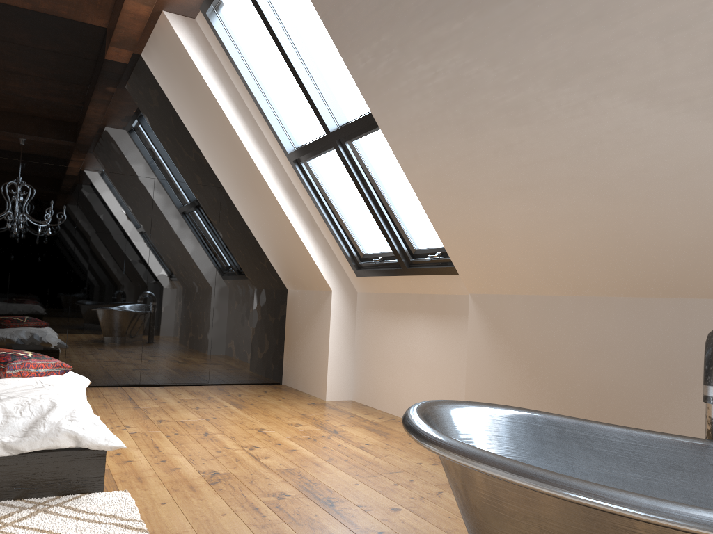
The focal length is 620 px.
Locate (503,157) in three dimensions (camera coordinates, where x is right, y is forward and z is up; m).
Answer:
(0.70, 2.97, 0.53)

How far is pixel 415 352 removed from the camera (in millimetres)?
4846

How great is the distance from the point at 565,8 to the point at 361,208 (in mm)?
2823

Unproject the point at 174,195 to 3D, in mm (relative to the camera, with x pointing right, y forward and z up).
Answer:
(-1792, 6077, 709)

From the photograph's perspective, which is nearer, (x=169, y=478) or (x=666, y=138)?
(x=666, y=138)

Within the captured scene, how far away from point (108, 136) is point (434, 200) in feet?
12.0

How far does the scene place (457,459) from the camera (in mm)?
1512

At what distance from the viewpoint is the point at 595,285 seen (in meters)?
2.98

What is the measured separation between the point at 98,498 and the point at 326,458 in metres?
1.31

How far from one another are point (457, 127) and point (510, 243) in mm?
685

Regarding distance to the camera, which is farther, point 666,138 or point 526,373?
point 526,373

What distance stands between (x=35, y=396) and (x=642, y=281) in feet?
9.07

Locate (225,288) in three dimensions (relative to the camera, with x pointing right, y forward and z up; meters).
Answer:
(-1.33, 6.30, -0.22)

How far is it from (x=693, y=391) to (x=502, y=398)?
1174mm

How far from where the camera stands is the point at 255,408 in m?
5.02

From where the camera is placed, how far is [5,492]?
2568 mm

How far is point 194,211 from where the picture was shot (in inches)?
243

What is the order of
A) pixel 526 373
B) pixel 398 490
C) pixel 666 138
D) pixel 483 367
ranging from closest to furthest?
1. pixel 666 138
2. pixel 398 490
3. pixel 526 373
4. pixel 483 367

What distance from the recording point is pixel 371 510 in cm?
272

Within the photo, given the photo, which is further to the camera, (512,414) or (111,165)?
(111,165)

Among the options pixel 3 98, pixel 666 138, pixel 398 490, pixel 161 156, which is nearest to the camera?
pixel 666 138

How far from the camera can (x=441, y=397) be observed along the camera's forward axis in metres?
4.51

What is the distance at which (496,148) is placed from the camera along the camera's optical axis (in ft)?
9.74
